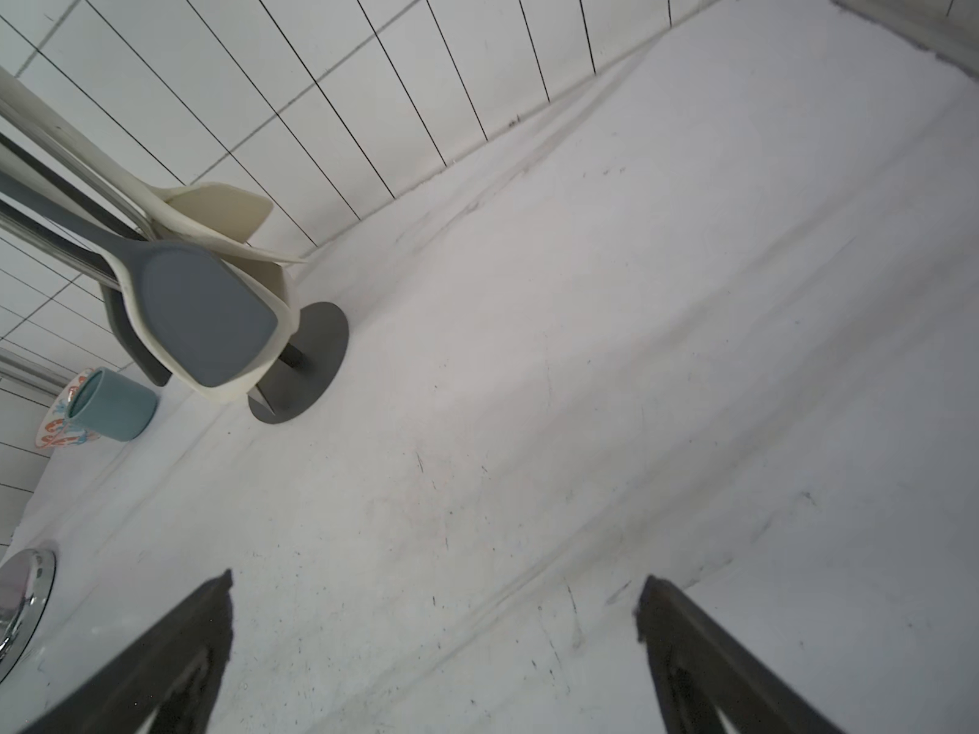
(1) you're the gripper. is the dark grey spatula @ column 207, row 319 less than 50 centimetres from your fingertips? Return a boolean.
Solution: True
